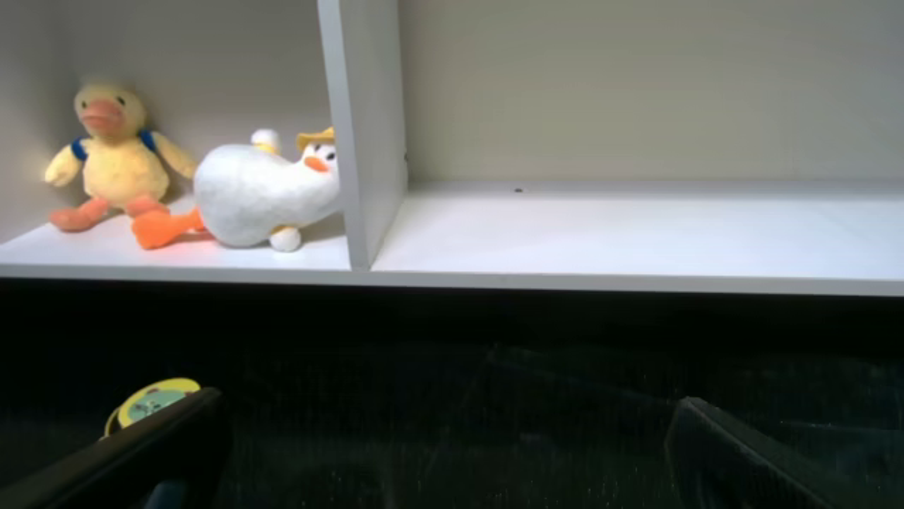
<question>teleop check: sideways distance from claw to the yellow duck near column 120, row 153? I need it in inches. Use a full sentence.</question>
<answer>Relative to the jaws, the side-to-side position of the yellow duck near column 120, row 153 is 11.6 inches to the left.</answer>
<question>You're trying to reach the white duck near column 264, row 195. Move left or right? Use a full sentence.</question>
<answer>From the hand's current position, the white duck near column 264, row 195 is to the left.</answer>
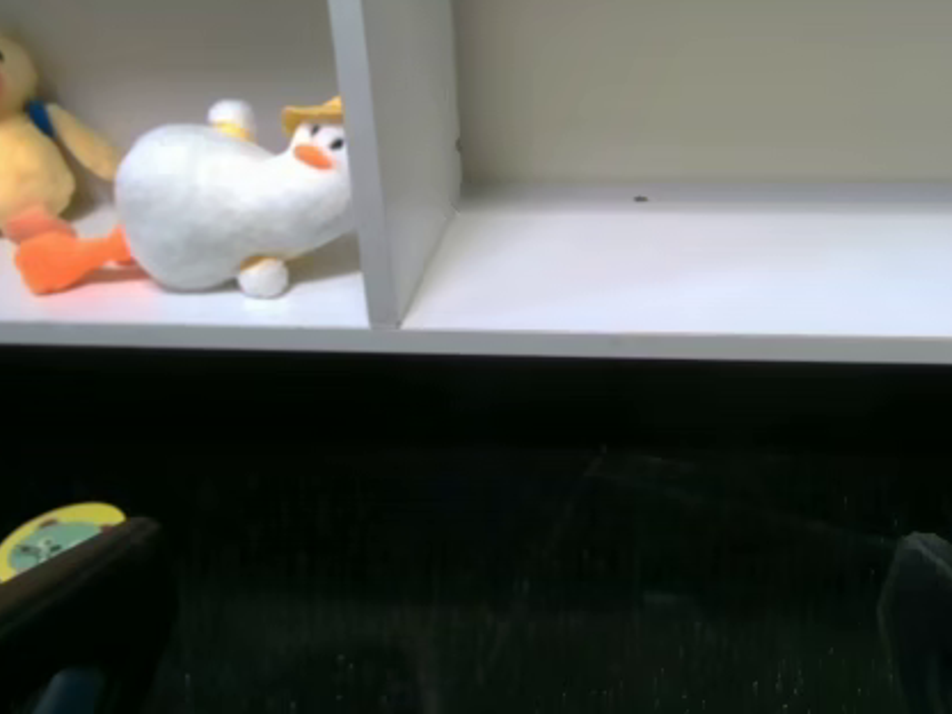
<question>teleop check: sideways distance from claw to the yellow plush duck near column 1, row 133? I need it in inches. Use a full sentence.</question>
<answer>Relative to the jaws, the side-to-side position of the yellow plush duck near column 1, row 133 is 11.5 inches to the left.</answer>
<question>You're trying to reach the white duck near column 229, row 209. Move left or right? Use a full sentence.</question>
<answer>From the hand's current position, the white duck near column 229, row 209 is to the left.</answer>
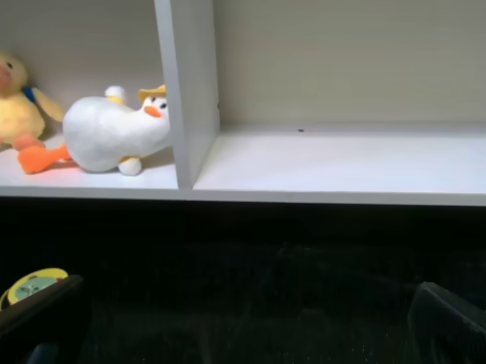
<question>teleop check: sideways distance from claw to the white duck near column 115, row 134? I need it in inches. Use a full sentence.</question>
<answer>Relative to the jaws, the side-to-side position of the white duck near column 115, row 134 is 5.4 inches to the left.</answer>
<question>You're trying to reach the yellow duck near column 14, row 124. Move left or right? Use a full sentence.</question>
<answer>From the hand's current position, the yellow duck near column 14, row 124 is to the left.</answer>
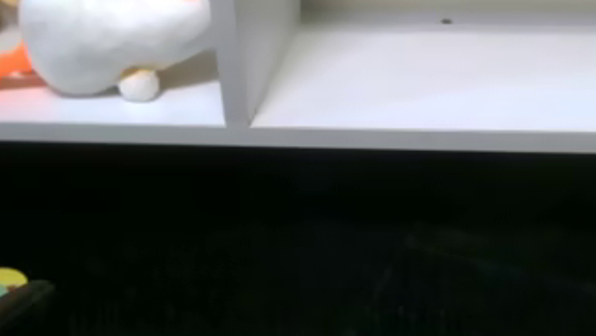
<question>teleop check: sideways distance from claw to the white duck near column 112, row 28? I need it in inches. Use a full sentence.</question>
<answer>Relative to the jaws, the side-to-side position of the white duck near column 112, row 28 is 5.4 inches to the left.</answer>
